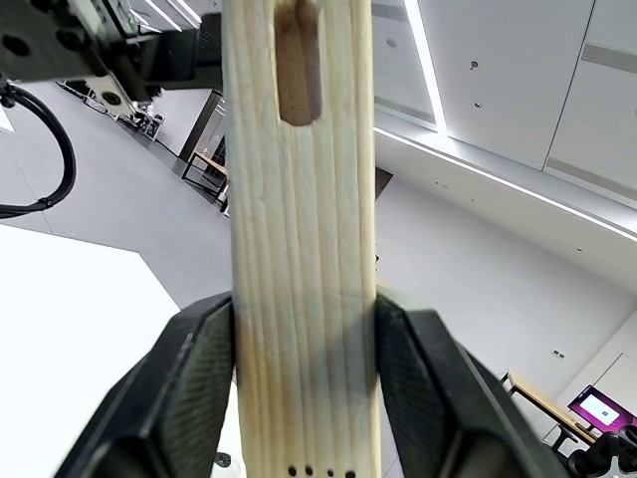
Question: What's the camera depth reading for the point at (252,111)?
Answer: 8.1 cm

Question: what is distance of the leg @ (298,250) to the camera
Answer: 8.4 cm

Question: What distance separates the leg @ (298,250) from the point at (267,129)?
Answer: 3.3 cm

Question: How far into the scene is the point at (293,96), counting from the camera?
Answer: 8.5 cm

